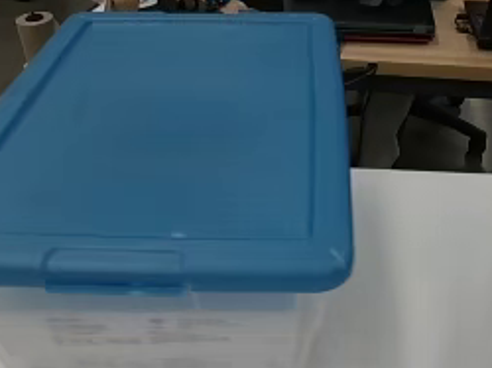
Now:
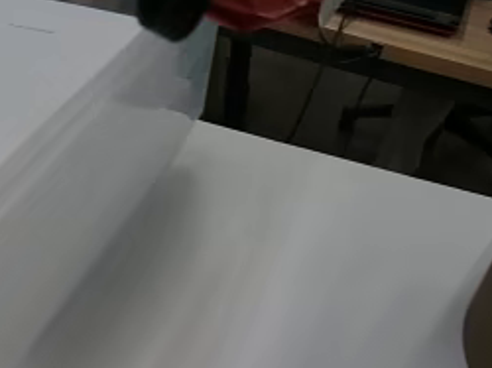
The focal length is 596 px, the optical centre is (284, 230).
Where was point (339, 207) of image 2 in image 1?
[429, 207]
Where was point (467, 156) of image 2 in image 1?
[435, 134]
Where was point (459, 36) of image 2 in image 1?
[435, 41]
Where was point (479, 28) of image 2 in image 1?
[448, 30]
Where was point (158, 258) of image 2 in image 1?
hidden
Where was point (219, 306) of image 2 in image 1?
[383, 297]
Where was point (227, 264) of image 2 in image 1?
[372, 267]
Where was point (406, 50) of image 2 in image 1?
[398, 63]
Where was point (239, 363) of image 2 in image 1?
[416, 332]
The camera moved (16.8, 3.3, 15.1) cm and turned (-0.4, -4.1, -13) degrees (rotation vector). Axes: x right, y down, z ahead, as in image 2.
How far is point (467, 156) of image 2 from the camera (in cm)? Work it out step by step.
Same point in image 1: (435, 134)
Lens distortion: small
Corrected for the turn = (435, 134) rotated by (0.4, 4.1, 13) degrees = (500, 170)
Shift in x = 500 - 467 = 33 px
Pixels from centre = 500 - 284 = 216 px
Depth = (focal length * move right - pixels from centre * move ahead) / shift = (596 * 16.8 - 216 * 15.1) / 33 = (10012.8 - 3261.6) / 33 = 6751.2 / 33 = 204.6 cm
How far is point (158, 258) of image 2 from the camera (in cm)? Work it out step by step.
Same point in image 1: hidden, so can't triangulate
Depth by eye ≈ 45.6 cm
